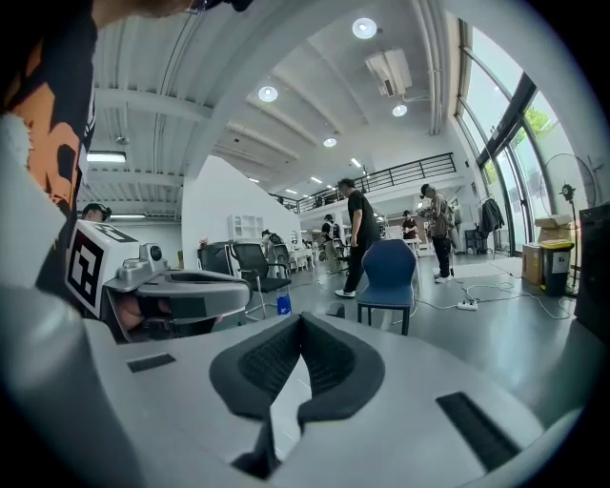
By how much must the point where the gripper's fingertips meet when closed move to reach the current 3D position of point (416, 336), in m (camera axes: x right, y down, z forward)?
(0.929, 0.740, 0.774)

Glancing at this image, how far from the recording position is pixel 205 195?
8.833ft

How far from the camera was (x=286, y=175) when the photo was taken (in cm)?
716.4

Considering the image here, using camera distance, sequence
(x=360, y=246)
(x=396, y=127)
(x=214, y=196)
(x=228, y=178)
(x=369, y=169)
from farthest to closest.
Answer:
(x=369, y=169), (x=396, y=127), (x=228, y=178), (x=214, y=196), (x=360, y=246)

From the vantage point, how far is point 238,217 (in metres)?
3.468

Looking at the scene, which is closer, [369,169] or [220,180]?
[220,180]

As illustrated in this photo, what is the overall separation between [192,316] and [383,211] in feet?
23.426

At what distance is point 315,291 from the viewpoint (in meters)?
2.610

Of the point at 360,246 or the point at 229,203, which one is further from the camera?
the point at 229,203

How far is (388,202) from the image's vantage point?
206.82 inches

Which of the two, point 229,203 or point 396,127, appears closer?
point 229,203

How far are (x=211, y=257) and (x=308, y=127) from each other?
6033 mm

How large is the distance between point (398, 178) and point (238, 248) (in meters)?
5.800

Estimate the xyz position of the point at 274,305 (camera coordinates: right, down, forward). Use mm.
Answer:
(-479, 993, 2082)

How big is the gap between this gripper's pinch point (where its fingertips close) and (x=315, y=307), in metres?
2.007

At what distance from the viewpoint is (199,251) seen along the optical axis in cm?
217.4

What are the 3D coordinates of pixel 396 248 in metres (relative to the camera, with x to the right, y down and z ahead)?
(0.781, 0.062, 1.107)

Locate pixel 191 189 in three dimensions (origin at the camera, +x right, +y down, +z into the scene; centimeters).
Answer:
(-228.4, -103.8, 235.5)

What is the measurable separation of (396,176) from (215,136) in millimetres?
5720

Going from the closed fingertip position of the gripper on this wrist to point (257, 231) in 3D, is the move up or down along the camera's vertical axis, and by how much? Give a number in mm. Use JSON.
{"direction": "up", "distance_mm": 330}

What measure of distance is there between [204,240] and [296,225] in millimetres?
3962

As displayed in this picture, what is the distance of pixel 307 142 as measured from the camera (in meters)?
5.957

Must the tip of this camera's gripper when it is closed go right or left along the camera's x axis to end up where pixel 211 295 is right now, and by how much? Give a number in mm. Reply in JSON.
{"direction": "left", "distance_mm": 69}

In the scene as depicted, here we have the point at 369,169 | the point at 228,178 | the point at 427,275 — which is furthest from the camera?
the point at 369,169

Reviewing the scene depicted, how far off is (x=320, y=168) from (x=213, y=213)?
5468 millimetres

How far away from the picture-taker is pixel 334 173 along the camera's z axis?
6480 millimetres

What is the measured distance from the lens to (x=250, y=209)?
3.833 m
